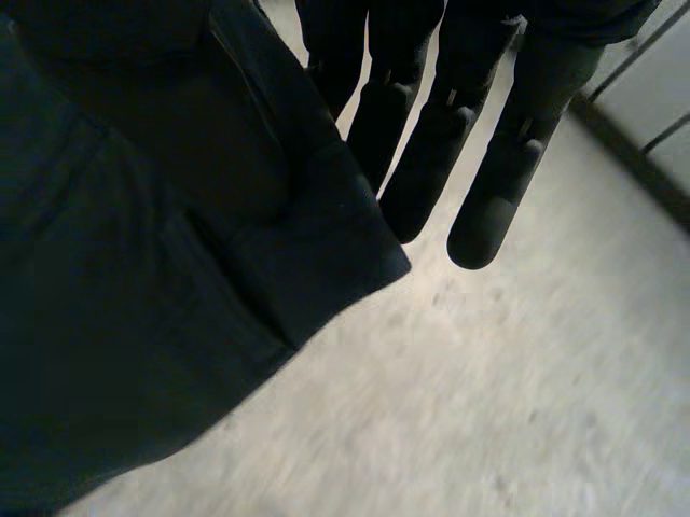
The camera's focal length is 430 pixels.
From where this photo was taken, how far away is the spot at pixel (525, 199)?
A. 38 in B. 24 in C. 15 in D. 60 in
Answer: A
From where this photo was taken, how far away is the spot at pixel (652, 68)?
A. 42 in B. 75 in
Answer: A
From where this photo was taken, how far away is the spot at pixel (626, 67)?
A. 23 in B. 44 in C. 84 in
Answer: B
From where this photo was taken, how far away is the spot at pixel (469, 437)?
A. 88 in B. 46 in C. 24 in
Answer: C
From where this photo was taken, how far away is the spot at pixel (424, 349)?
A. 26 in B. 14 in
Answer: A
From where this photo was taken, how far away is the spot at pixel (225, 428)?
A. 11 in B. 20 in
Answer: B
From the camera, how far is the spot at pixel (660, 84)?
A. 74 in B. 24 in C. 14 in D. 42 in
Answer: D
